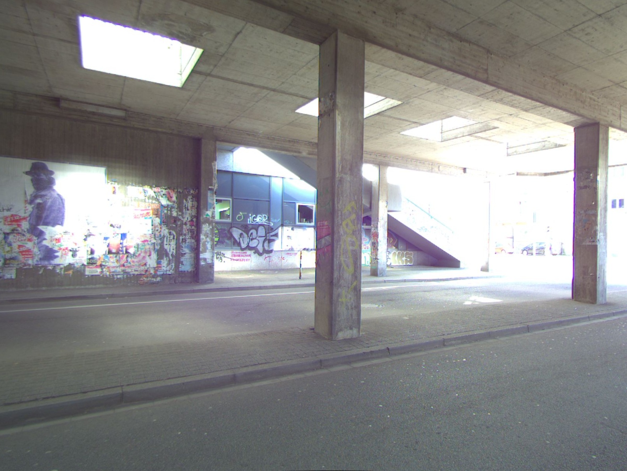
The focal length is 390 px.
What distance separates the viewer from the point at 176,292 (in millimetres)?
10579

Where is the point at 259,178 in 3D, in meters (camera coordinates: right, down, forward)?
(-2.37, -2.41, 17.22)

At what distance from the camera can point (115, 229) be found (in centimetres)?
1147

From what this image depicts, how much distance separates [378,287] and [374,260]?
13.0 ft

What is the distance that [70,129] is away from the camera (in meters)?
11.0

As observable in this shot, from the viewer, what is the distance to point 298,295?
990 centimetres

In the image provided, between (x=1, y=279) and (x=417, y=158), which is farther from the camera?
(x=417, y=158)

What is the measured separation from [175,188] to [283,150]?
13.1ft

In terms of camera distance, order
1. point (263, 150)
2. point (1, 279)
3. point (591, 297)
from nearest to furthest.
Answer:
point (591, 297)
point (1, 279)
point (263, 150)

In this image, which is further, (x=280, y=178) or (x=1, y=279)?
(x=280, y=178)

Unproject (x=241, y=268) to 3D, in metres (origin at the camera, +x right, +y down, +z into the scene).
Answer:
(-3.00, 1.33, 16.49)

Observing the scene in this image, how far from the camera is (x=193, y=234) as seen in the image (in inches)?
494

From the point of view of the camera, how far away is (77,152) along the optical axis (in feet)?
36.2

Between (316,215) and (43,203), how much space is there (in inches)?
350

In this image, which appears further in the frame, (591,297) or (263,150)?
(263,150)

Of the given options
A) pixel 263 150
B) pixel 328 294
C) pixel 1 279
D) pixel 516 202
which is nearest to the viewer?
pixel 328 294

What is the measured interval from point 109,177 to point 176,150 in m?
2.02

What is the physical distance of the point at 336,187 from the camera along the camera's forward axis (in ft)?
17.2

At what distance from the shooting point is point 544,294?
10.1 m

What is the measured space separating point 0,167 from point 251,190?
861cm

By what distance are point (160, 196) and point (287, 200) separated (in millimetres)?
6761

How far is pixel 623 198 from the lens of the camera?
1598 inches

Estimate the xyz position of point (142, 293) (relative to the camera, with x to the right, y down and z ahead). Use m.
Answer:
(-4.53, 1.48, 10.47)
